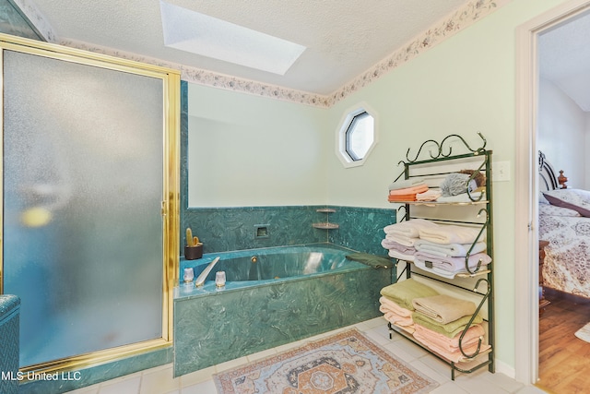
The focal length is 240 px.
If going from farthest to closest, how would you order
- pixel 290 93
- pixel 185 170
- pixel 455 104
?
pixel 290 93, pixel 185 170, pixel 455 104

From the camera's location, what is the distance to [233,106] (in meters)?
2.71

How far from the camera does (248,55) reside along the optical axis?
95.8 inches

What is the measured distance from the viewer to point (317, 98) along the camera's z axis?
10.5 ft

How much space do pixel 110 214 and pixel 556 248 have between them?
3702mm

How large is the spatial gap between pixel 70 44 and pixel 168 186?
5.72 feet

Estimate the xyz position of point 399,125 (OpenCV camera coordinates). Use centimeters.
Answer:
(98, -67, 221)

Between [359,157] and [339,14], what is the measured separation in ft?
5.06

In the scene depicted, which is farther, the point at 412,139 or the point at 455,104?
the point at 412,139

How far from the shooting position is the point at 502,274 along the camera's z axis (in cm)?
147

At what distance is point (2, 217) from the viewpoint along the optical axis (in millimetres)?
1211

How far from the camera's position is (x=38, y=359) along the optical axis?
129 cm

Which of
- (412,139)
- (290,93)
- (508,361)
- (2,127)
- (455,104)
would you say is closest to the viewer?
(2,127)

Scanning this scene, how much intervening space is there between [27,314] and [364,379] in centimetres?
191

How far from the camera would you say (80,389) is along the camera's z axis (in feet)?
4.43

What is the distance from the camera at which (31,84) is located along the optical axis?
1.26 meters

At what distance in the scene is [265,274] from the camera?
8.49ft

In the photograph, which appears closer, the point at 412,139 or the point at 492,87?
the point at 492,87

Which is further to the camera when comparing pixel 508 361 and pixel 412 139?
pixel 412 139

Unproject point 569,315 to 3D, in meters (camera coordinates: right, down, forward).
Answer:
(2.47, 1.06, 2.12)

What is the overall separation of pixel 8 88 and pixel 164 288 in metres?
1.36

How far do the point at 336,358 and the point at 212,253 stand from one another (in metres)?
1.62

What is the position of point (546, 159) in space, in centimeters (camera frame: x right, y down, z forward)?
(323, -49, 303)
